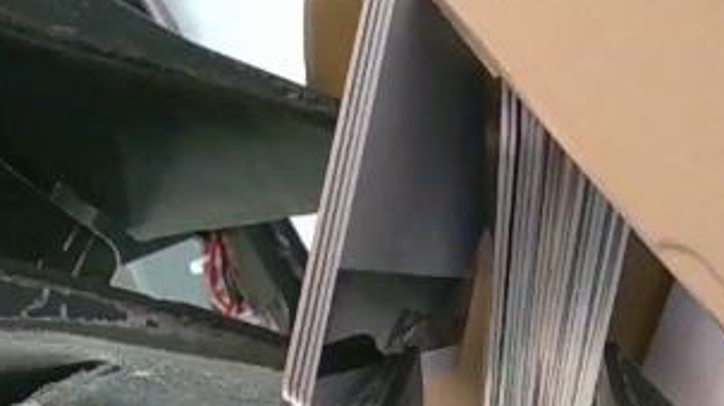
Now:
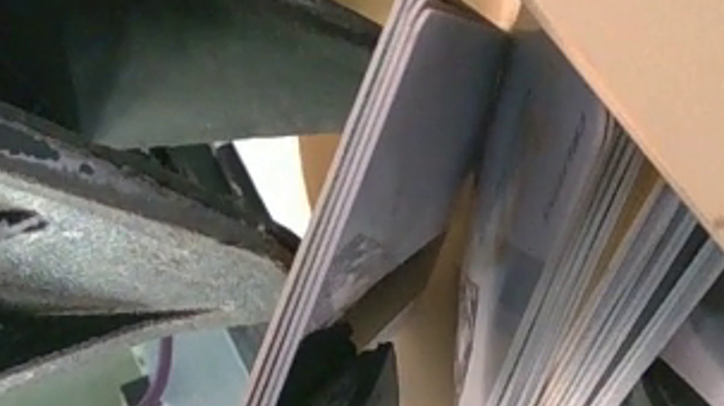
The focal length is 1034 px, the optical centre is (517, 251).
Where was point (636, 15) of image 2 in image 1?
[592, 67]
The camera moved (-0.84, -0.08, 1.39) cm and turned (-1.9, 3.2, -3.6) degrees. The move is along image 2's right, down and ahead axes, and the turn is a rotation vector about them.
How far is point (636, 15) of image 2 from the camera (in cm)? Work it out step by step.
Same point in image 1: (592, 67)
Lens distortion: small
Without the rotation = (592, 67) rotated by (1.9, -3.2, 3.6) degrees = (547, 35)
Parallax in x = 547 - 636 = -89 px
Pixels from centre = 547 - 517 = 30 px
Depth = (focal length * move right - pixels from centre * move ahead) / parallax = (1034 * (-0.84) - 30 * 1.39) / (-89) = (-868.56 - 41.7) / (-89) = -910.26 / (-89) = 10.2 cm
